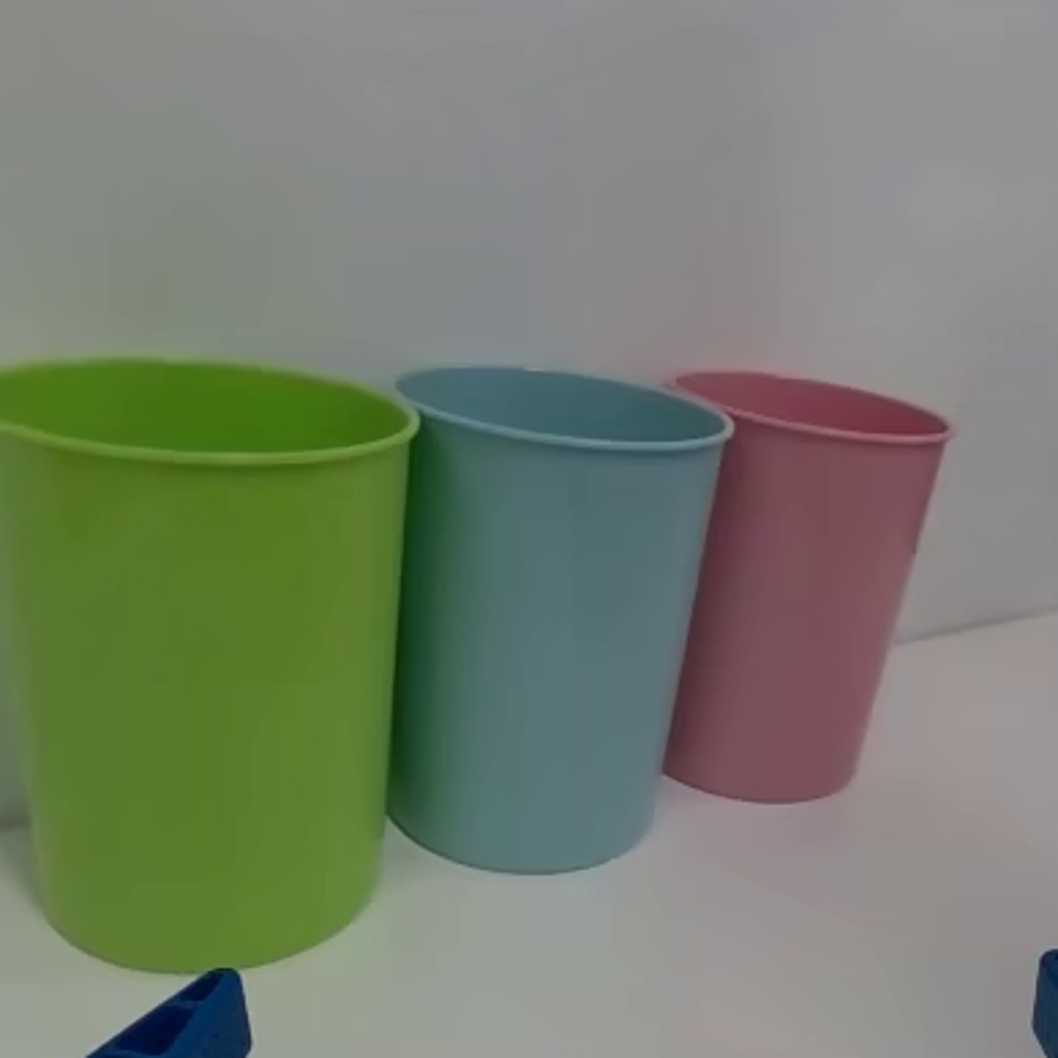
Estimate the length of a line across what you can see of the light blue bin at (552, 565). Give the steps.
Actual size ~ 26.8 cm
Edges: (552, 872), (566, 376)
Apparent size = sqrt((566 - 552)**2 + (872 - 376)**2) = 496 px
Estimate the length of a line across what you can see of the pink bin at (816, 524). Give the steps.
Actual size ~ 25.7 cm
Edges: (802, 796), (814, 381)
Apparent size = sqrt((814 - 802)**2 + (796 - 381)**2) = 415 px
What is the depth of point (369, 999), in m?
0.442
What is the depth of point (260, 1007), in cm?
42.7
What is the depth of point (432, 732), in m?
0.521
